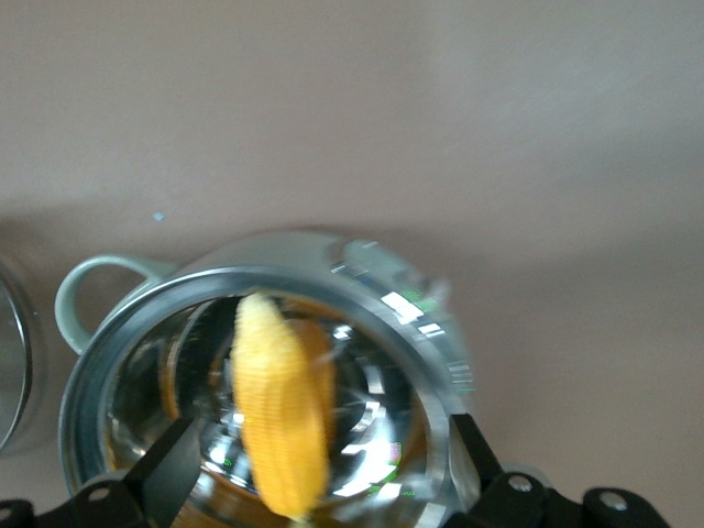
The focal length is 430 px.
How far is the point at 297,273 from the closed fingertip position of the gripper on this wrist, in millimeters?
80

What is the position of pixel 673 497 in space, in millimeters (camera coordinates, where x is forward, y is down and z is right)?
(366, 201, 276)

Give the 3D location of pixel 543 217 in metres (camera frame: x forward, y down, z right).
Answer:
(0.328, -0.037, 0.146)

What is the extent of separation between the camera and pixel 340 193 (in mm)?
335

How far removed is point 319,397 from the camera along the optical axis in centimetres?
27.2

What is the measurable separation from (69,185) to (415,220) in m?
0.286

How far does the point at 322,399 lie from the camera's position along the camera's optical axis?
0.911 ft

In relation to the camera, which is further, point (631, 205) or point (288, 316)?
point (631, 205)

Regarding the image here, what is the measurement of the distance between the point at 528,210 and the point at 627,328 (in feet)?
0.417

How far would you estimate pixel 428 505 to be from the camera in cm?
25.2

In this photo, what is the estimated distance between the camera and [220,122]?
0.332 m

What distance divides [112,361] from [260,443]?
3.88 inches

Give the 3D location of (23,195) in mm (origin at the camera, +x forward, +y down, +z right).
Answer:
(355, -59, -279)

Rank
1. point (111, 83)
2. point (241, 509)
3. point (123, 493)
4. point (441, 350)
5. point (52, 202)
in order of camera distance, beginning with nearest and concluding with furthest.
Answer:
point (123, 493) → point (441, 350) → point (241, 509) → point (111, 83) → point (52, 202)

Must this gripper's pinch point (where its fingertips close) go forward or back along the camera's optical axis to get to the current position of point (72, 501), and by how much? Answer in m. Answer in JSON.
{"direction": "back", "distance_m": 0.063}

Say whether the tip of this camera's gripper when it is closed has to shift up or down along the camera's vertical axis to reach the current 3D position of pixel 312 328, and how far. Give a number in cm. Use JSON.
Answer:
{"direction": "up", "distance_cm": 2.1}

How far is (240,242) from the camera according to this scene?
0.320m

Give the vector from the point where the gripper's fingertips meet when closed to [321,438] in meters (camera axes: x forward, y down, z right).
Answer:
(0.119, 0.055, -0.011)

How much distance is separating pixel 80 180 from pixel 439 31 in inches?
12.12

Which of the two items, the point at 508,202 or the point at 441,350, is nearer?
the point at 441,350

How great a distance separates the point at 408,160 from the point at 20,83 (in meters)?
0.314

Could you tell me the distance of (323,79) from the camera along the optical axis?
320 millimetres

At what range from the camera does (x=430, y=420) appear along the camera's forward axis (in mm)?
233

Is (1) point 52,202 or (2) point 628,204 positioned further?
(1) point 52,202

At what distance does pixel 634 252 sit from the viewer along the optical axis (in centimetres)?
32.8

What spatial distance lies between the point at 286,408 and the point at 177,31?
0.943ft

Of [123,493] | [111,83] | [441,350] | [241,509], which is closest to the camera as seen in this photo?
[123,493]
